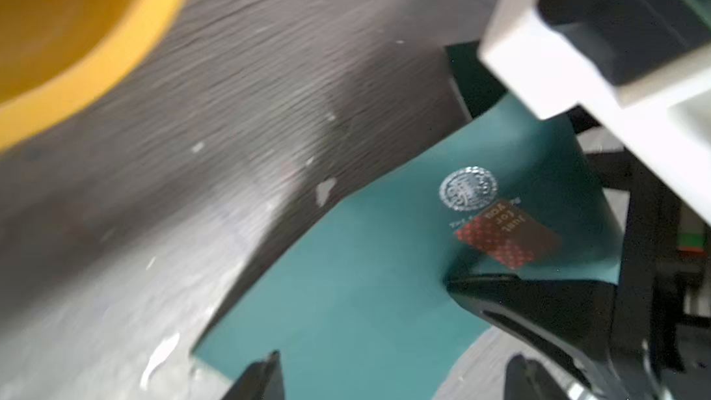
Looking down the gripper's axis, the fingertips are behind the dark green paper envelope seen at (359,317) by 2.7 inches.
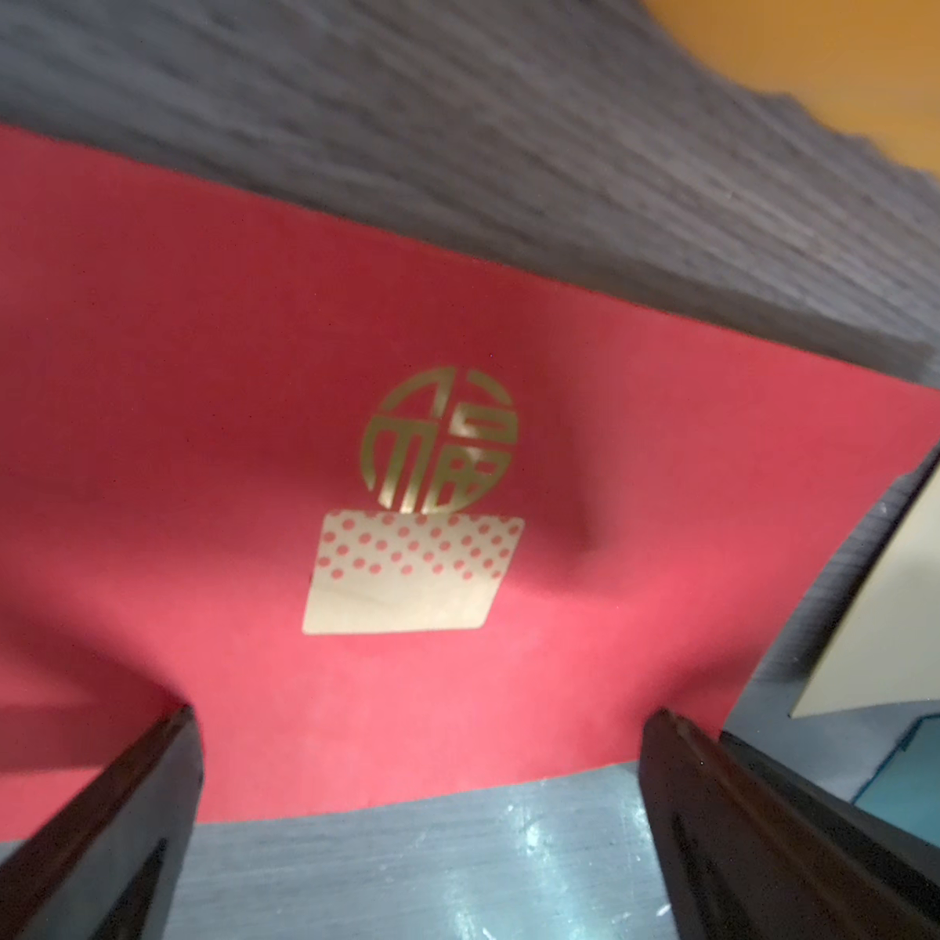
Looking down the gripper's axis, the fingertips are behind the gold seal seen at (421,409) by 0.3 inches.
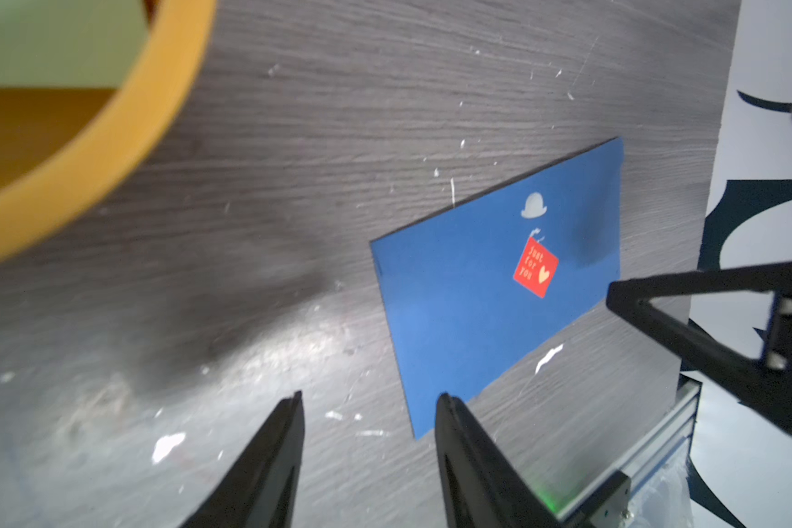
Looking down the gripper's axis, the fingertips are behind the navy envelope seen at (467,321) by 2.9 inches.
